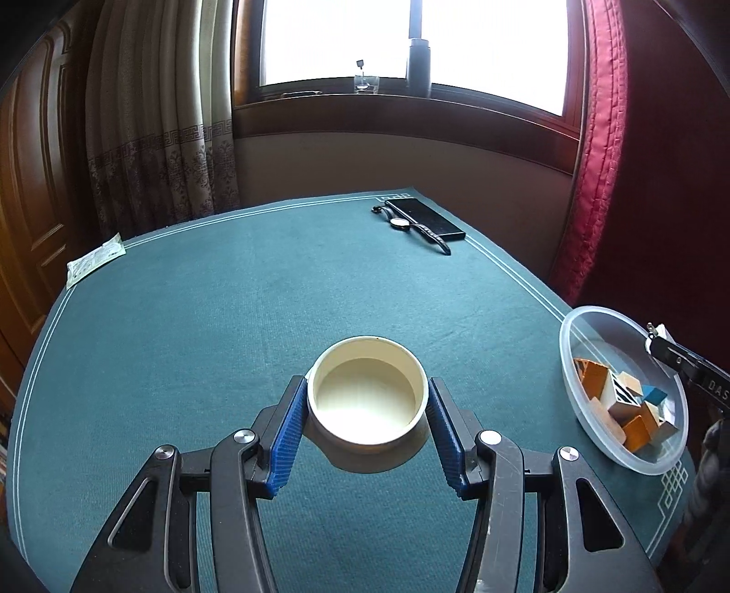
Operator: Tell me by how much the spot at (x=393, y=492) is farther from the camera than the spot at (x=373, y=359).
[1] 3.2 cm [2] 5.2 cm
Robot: [1]
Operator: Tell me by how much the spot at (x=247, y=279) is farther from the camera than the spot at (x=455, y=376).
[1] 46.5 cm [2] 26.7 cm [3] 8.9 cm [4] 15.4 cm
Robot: [3]
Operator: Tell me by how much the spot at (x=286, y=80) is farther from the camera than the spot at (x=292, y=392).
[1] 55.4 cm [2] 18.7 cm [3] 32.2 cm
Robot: [1]
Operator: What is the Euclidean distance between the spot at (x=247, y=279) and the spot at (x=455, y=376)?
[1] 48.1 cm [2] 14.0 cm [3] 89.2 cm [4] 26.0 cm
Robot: [4]
